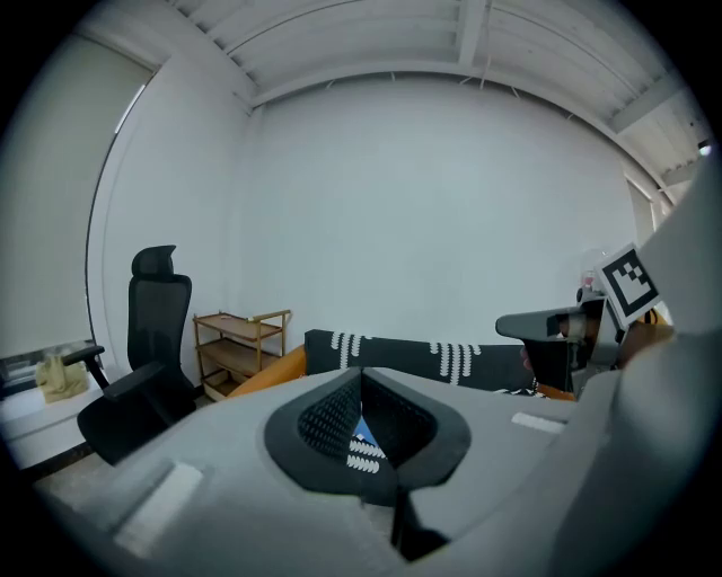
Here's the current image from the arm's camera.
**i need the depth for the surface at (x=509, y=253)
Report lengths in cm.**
About 82.6 cm

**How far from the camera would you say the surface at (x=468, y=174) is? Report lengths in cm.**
About 84.6 cm

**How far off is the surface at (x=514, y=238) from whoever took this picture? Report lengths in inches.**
About 32.0 in

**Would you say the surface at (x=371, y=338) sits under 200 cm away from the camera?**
Yep

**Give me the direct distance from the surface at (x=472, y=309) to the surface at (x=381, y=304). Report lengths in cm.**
About 53.1 cm

